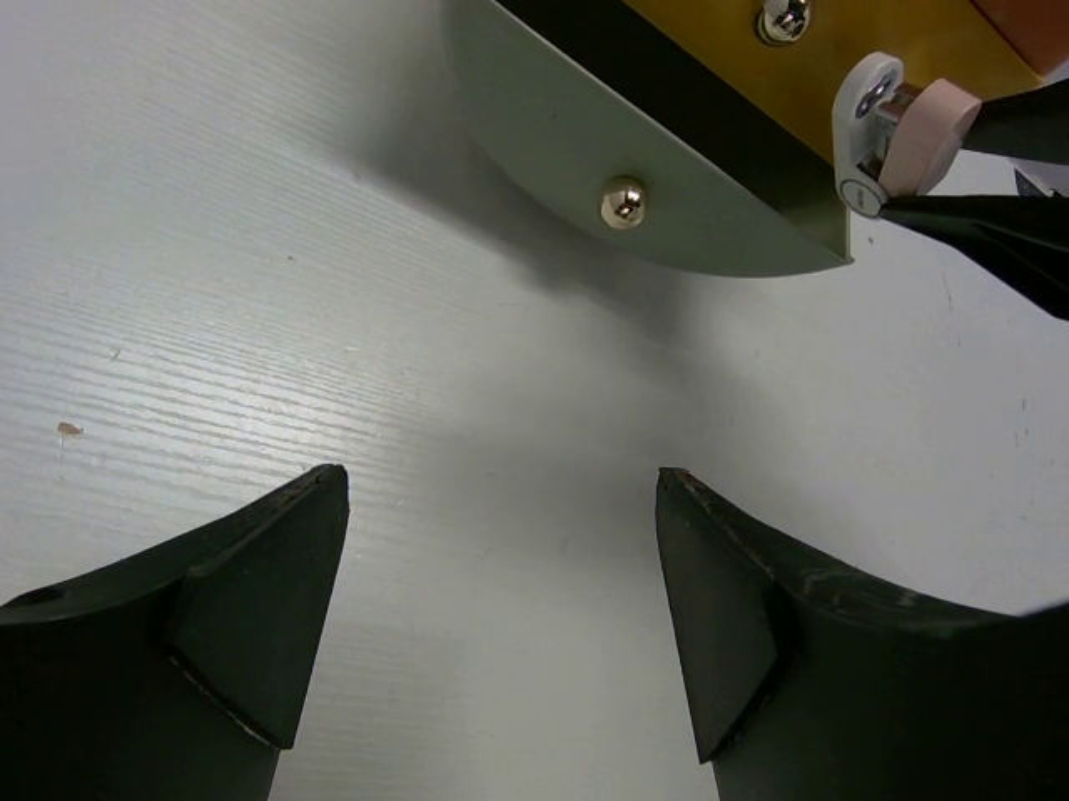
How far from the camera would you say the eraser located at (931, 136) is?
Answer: It's 8.7 in away.
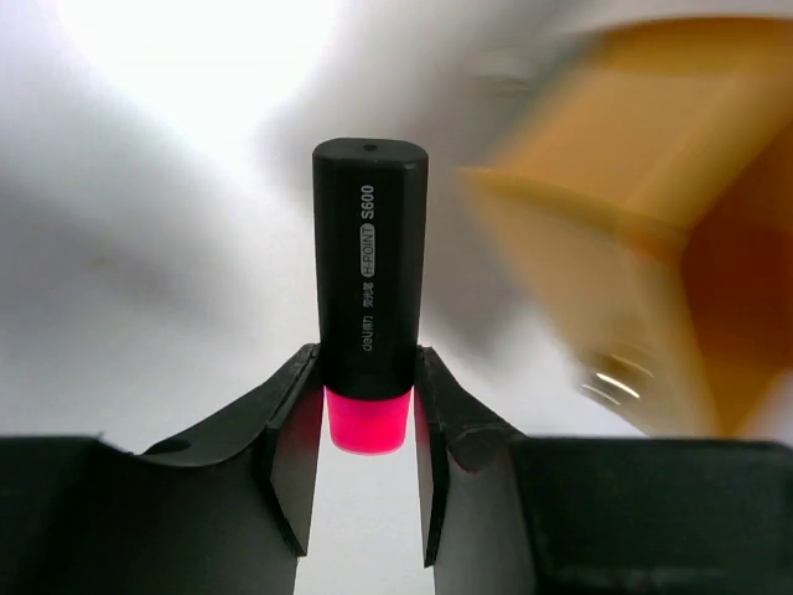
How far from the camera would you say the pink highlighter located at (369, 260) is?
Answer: It's 4.7 in away.
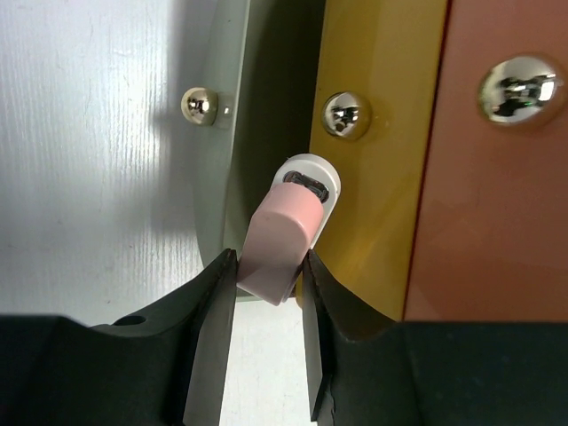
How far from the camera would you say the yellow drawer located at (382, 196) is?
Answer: It's 6.0 in away.
